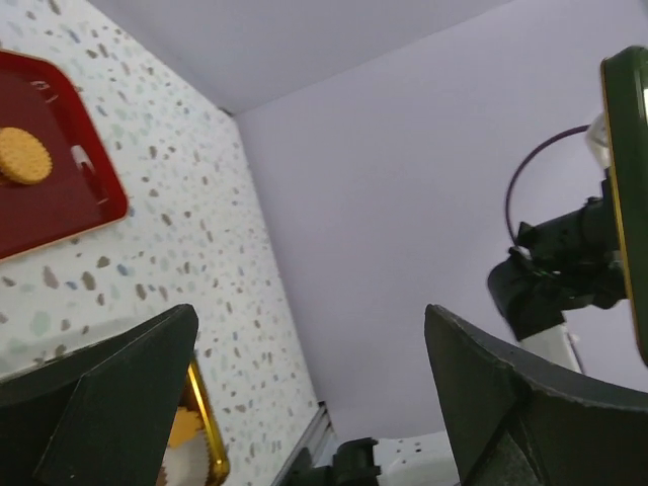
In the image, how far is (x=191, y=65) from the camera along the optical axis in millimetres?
740

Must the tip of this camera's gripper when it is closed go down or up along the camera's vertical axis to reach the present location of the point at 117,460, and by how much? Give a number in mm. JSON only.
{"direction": "down", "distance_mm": 26}

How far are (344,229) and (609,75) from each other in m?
0.734

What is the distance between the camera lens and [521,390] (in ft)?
0.250

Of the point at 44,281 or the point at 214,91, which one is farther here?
the point at 214,91

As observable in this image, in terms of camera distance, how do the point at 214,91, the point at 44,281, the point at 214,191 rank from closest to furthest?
the point at 44,281, the point at 214,191, the point at 214,91

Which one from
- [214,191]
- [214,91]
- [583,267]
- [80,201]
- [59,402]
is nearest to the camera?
[59,402]

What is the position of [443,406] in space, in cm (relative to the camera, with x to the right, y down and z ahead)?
(3.6, 5.1, 12.5)

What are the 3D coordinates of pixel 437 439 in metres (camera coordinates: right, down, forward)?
(0.157, 0.283, 0.572)

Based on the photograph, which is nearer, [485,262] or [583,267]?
[583,267]

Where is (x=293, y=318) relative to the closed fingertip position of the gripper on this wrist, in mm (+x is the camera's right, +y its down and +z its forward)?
(-81, 147, 792)

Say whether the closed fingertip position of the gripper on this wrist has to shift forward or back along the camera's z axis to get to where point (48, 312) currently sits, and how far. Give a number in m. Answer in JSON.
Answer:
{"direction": "forward", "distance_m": 0.172}

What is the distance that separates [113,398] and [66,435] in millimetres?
16

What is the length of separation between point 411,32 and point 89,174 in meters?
0.732

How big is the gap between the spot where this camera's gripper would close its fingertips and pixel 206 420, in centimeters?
31.8

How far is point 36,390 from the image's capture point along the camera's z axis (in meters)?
0.072

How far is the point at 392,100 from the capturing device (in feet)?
3.011

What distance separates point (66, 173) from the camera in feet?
1.256

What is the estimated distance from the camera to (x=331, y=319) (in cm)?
92.7

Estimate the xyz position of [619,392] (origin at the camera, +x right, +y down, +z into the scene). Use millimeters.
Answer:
(53, 27, 71)

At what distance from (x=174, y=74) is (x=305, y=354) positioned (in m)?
0.648

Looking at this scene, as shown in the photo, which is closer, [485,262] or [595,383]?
[595,383]

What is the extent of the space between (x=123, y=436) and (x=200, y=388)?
0.337 m

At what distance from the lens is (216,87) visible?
851 mm

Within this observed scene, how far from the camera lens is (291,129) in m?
0.967

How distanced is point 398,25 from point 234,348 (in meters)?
0.712

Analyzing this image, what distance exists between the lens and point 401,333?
0.897 m
